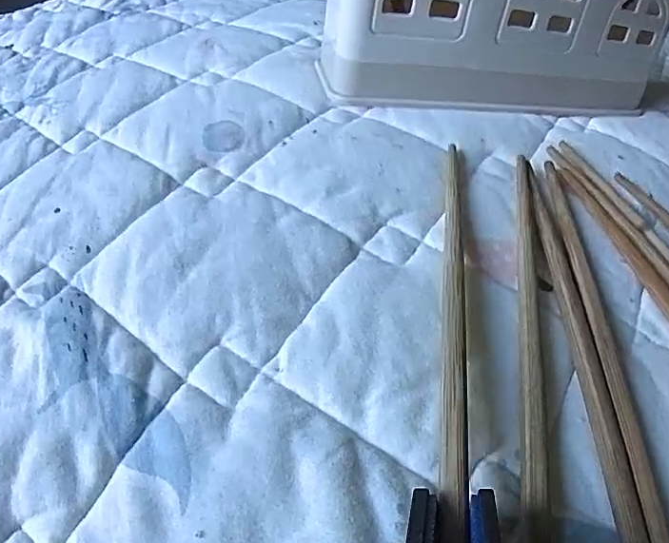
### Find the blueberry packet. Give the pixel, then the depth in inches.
This image doesn't seem to have a blueberry packet in it.

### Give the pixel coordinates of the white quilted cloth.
column 68, row 276

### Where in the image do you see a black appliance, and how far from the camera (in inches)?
I don't see any black appliance in this image.

